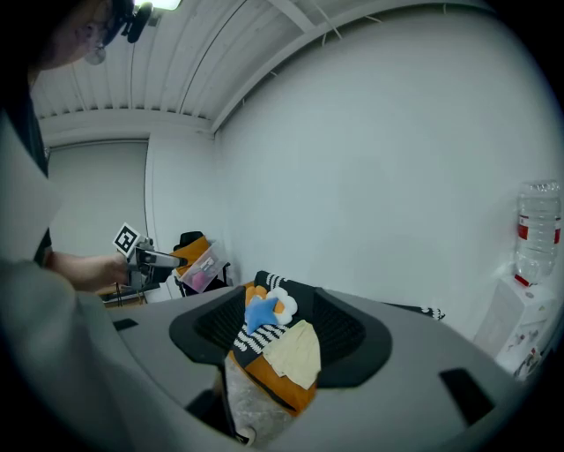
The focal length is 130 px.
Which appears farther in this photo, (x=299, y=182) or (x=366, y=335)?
(x=299, y=182)

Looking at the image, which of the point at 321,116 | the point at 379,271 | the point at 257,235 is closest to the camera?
the point at 379,271

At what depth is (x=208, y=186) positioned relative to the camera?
6.144ft

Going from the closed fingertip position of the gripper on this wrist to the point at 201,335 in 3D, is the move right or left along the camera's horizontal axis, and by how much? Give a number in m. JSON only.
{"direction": "left", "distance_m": 0.031}

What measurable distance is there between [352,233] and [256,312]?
0.924m

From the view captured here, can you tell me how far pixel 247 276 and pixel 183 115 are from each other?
2.722 metres

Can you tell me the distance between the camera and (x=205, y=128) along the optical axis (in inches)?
69.65

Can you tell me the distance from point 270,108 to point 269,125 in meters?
0.218

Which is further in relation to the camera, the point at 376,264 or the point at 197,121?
the point at 197,121

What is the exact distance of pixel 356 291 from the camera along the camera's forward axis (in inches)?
30.12

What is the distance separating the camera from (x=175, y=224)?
1537mm

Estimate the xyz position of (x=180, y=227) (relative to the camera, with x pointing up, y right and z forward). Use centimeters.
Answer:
(-5.5, -141.5, 157.7)

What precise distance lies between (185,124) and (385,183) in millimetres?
2668

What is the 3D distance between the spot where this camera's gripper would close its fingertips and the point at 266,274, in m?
1.358

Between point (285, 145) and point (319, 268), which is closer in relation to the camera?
point (319, 268)

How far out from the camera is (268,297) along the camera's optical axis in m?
1.140

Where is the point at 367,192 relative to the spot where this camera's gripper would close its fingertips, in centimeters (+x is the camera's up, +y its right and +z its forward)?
(23.0, 50.0, 58.1)

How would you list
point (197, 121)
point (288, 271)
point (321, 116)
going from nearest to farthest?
point (321, 116) < point (288, 271) < point (197, 121)

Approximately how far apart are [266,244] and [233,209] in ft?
2.594

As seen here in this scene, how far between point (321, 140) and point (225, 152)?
1658 millimetres

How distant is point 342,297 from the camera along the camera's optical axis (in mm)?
78

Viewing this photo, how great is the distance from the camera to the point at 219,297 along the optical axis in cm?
7.1

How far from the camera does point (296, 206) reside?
1.055m

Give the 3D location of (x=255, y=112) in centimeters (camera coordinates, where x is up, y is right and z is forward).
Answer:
(134.0, -32.9, 131.8)

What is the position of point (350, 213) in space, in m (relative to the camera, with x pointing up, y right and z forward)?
(0.063, 0.422, 0.771)

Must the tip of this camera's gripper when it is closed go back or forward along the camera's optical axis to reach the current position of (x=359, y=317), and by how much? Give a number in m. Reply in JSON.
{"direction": "back", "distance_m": 0.055}

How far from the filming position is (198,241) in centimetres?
159.0
